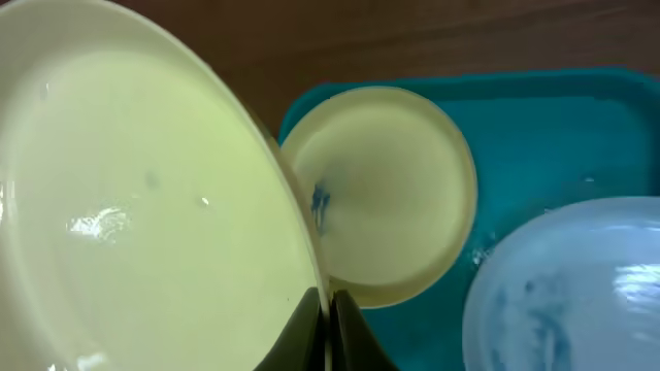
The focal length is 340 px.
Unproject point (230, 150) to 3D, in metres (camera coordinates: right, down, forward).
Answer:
(-0.029, -0.010, 0.099)

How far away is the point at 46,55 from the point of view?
10.8cm

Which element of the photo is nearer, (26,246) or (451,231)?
(26,246)

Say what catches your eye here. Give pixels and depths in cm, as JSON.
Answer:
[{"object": "light-blue plate", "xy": [578, 300], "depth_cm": 20.7}]

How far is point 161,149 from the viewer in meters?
0.105

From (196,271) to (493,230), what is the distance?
20.9 cm

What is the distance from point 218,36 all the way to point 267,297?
0.405 meters

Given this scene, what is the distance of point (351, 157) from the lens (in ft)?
0.978

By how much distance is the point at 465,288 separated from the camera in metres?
0.241

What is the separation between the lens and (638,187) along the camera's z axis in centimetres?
20.8

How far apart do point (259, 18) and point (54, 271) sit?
0.350 metres

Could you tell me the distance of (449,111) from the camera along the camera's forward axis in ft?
0.879

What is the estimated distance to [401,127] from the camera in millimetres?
278

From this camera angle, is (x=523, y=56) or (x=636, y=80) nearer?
(x=636, y=80)

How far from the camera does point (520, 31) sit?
10.23 inches

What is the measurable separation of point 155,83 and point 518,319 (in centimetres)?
24.6

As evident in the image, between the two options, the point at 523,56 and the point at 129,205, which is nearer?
the point at 129,205

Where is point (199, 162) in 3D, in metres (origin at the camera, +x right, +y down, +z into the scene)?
(-0.039, -0.007, 0.102)
